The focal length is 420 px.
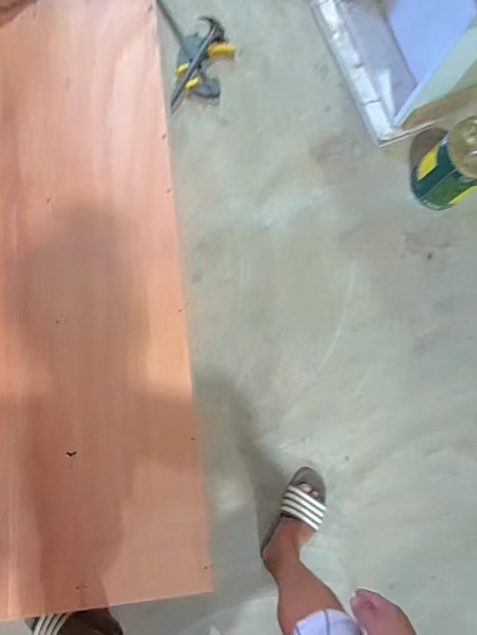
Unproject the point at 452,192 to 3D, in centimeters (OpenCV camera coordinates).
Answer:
(54.0, -31.3, 108.7)

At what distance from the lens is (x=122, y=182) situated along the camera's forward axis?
94.9cm

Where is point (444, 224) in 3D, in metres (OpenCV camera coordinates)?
(0.574, -0.257, 1.191)

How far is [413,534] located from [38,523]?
3.126 feet

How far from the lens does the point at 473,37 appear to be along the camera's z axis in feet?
3.089

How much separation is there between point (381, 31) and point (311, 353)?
896mm

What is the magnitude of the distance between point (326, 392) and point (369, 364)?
0.157 meters

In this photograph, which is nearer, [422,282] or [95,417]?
[95,417]

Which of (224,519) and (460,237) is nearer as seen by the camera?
(224,519)

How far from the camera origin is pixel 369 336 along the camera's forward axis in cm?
118.8

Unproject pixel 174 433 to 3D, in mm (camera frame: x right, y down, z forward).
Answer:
(-141, 256, 904)

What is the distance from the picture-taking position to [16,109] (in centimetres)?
94.2

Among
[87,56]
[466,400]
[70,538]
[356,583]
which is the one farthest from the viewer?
[466,400]

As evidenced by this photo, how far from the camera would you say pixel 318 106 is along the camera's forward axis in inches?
47.78

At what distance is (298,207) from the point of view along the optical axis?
1178mm

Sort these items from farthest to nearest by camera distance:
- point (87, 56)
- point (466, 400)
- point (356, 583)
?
point (466, 400), point (356, 583), point (87, 56)

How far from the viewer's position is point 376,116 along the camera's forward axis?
1194 millimetres

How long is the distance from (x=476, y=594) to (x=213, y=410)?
85.8cm

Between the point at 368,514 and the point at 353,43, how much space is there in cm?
129.6

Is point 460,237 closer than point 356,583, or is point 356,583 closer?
point 356,583

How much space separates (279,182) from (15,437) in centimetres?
88.9

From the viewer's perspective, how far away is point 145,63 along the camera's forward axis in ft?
3.202

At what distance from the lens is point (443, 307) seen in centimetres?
121.4
